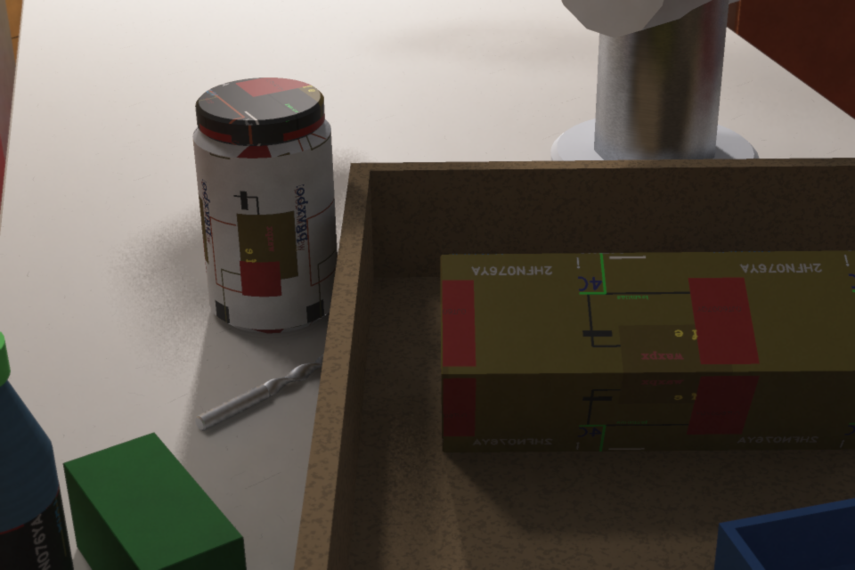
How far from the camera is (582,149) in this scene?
951 mm

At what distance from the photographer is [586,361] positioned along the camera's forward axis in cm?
63.8

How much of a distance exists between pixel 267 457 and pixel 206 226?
15.7 centimetres

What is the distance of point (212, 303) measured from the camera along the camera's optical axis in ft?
2.659

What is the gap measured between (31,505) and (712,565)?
0.296 m

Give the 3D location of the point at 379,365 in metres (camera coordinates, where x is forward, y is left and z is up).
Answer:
(0.764, 0.026, -0.045)

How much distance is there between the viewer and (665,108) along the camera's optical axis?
2.930ft

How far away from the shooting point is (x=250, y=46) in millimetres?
1267

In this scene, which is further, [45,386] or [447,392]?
[45,386]

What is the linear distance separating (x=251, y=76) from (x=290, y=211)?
0.461 metres

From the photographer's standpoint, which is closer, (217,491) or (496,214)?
(217,491)

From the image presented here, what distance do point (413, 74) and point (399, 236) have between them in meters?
0.383

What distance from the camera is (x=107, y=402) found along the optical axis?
74.1 centimetres

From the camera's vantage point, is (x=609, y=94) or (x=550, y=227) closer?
(x=550, y=227)

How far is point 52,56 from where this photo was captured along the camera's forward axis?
1250 millimetres

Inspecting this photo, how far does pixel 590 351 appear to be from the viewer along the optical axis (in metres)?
0.642

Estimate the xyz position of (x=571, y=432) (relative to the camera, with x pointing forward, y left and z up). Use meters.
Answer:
(0.675, -0.070, -0.072)
